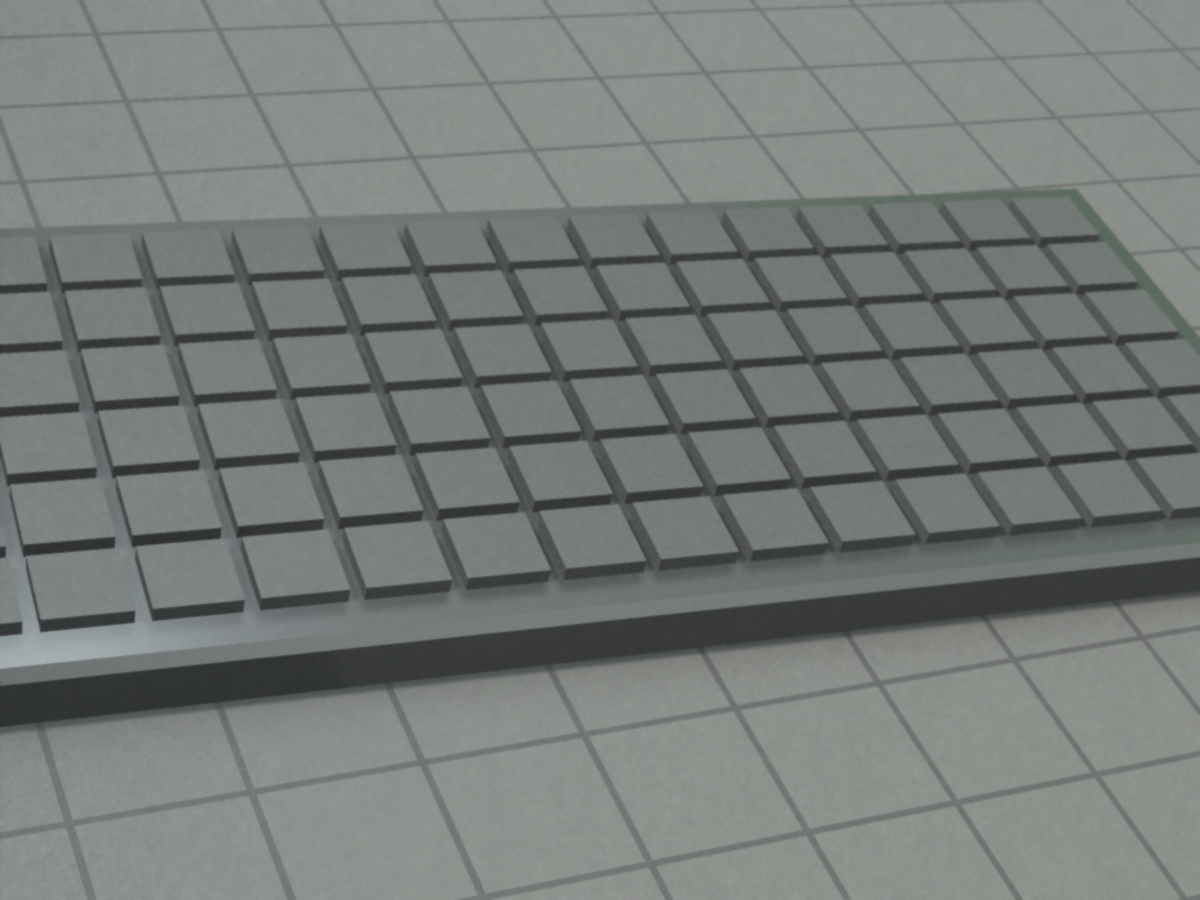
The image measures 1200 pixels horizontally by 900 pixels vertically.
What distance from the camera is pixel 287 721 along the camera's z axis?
1.346 ft

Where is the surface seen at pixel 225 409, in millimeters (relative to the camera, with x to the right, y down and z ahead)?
(-71, -8, 446)

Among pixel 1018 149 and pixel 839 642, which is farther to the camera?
pixel 1018 149

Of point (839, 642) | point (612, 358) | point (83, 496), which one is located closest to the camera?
point (83, 496)

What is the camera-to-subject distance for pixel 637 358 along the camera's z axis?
489 millimetres

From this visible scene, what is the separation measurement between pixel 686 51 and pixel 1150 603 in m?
0.219

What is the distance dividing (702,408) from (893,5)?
23.5 cm

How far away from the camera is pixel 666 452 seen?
1.513ft

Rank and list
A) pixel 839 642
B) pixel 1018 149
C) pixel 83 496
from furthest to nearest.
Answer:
1. pixel 1018 149
2. pixel 839 642
3. pixel 83 496

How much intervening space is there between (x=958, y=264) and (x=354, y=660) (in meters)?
0.192

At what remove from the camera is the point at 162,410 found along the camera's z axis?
1.452ft

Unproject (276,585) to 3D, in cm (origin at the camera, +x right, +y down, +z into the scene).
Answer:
(-5.7, 2.4, 41.1)

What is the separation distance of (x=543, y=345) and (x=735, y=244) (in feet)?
0.215

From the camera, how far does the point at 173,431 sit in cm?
43.8

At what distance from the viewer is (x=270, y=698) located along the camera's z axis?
0.414 meters

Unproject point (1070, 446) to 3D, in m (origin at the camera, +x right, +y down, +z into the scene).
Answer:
(0.098, -0.001, 0.488)

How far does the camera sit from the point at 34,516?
1.357ft

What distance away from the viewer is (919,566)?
17.84 inches

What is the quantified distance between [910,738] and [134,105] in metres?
0.246

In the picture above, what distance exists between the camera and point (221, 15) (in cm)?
59.3

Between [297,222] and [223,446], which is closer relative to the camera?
[223,446]

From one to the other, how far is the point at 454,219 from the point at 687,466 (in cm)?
9.3

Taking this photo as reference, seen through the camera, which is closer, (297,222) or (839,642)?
(839,642)
